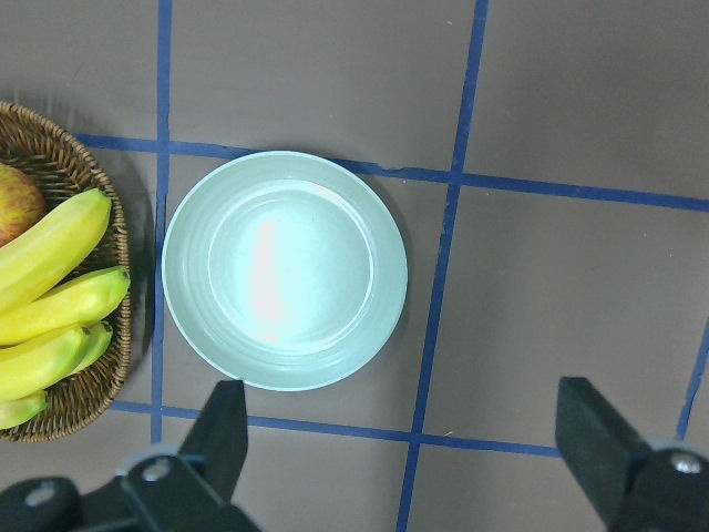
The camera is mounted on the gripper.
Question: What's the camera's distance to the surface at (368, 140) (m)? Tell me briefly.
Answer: 0.415 m or so.

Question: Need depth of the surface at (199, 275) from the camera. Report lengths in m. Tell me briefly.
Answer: I'd estimate 0.430 m.

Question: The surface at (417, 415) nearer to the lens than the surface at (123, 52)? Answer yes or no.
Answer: No

